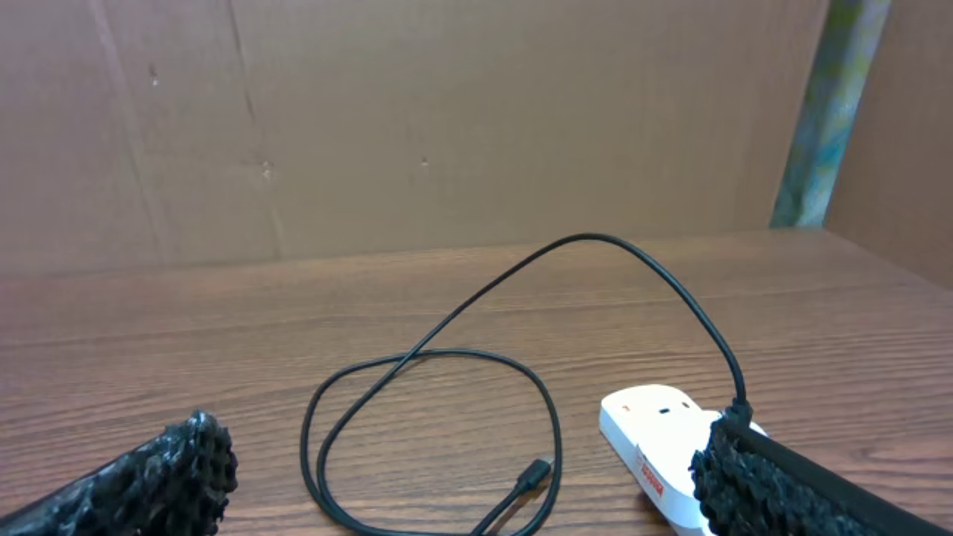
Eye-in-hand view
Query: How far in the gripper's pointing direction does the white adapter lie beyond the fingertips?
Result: The fingertips would draw even with the white adapter after a forward move of 17.4cm.
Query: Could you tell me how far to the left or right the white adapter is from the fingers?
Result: The lateral offset of the white adapter from the gripper fingertips is 11.8cm to the right.
